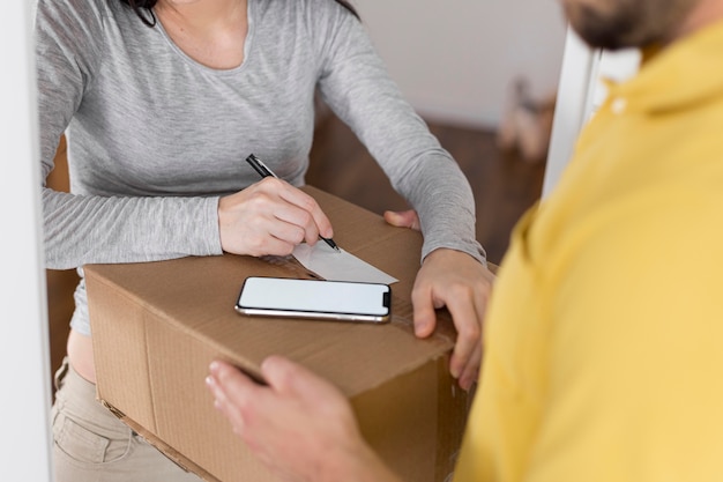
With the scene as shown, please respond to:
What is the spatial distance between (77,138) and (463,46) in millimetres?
2750

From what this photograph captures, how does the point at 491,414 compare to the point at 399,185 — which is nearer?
the point at 491,414

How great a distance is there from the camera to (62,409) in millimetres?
1154

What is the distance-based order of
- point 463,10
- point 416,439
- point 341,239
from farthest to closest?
point 463,10 → point 341,239 → point 416,439

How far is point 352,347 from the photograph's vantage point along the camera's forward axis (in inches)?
32.1

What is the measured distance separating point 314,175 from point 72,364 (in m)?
2.16

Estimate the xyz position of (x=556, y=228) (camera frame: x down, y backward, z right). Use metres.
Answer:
(-0.01, -0.57, 0.12)

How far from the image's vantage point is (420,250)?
1.05 meters

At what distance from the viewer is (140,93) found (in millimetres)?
1137

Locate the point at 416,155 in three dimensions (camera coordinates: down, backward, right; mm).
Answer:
(-117, -1249, 75)

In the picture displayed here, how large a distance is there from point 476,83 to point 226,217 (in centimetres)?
289

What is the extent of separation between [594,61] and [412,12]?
99.7 inches

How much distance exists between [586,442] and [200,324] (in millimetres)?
407

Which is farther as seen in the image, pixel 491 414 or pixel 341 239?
pixel 341 239

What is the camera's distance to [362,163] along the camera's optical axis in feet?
11.1

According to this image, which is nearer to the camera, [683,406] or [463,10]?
[683,406]

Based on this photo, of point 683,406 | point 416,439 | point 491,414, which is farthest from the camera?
point 416,439

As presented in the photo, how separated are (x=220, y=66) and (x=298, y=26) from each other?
5.3 inches

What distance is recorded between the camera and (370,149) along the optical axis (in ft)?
4.28

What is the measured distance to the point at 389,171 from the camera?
127 centimetres

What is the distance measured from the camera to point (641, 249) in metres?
0.49

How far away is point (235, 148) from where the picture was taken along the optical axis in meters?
1.22

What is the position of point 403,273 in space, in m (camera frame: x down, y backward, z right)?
(0.03, -0.98, 0.05)
